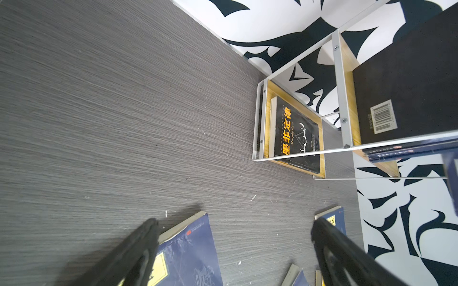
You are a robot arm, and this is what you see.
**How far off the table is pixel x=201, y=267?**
1.6 cm

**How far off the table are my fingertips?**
19.8 cm

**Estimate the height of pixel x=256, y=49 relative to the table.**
1.7 cm

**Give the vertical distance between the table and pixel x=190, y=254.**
1.9 cm

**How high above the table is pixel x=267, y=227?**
0.0 cm

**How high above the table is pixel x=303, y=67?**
6.8 cm

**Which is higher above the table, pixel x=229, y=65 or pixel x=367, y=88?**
Pixel x=367, y=88

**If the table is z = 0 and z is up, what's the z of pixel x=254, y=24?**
6.1 cm

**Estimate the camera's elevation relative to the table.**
28.1 cm

